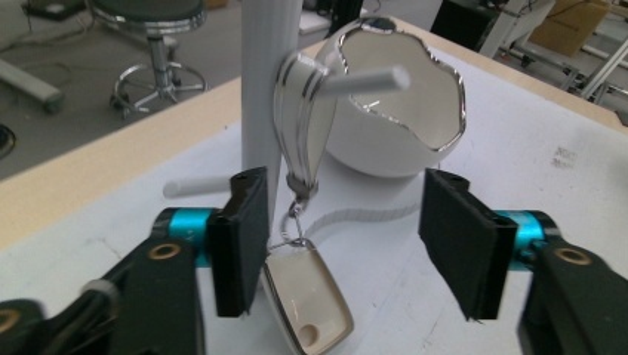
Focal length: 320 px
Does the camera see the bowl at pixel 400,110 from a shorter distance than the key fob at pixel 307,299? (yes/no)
No
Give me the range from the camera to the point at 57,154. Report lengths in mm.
The camera is 1055 mm from the point at 57,154.
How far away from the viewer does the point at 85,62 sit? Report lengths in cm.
Maybe 141.8 cm.
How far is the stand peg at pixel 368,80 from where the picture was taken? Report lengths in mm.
Around 99 mm.
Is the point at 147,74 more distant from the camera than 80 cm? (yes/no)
Yes
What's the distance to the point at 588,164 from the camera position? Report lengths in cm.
Its depth is about 37.8 cm.
